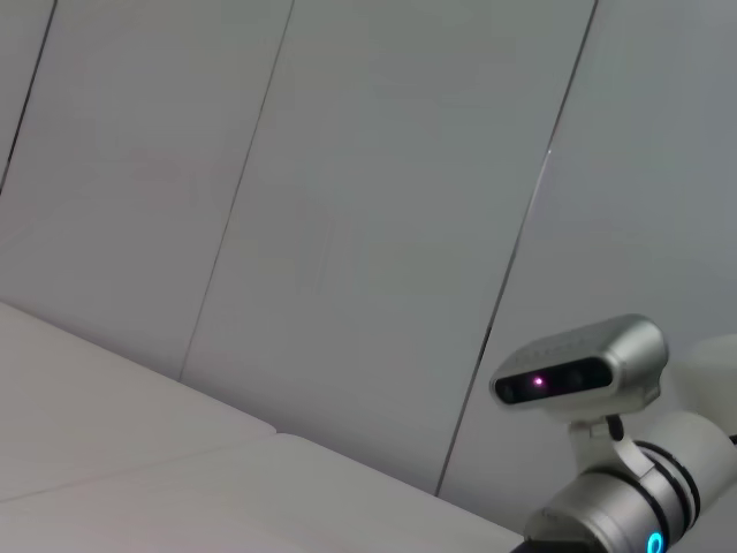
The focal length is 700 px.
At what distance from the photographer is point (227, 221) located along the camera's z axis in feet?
3.202

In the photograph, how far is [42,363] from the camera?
2.789 ft

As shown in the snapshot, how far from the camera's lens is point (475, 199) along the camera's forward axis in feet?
2.798

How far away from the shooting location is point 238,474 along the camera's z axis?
690 millimetres

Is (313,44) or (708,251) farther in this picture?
(313,44)

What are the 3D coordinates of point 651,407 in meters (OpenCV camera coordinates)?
(0.316, 0.138, 0.772)

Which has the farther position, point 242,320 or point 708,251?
point 242,320

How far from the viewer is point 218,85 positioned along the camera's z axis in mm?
989

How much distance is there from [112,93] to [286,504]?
27.31 inches

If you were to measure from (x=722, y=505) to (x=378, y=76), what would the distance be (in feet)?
2.085

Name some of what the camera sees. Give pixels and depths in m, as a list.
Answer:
- panelled wall (347,230): 0.911 m

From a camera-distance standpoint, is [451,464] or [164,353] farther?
[164,353]

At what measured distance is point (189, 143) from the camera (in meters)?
1.000

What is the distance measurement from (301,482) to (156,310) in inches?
16.02

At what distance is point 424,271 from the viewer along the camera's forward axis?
0.871 metres

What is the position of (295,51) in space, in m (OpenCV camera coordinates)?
(-0.089, -0.310, 0.950)

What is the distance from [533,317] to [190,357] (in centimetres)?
47.4

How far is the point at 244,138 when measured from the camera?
0.971 meters
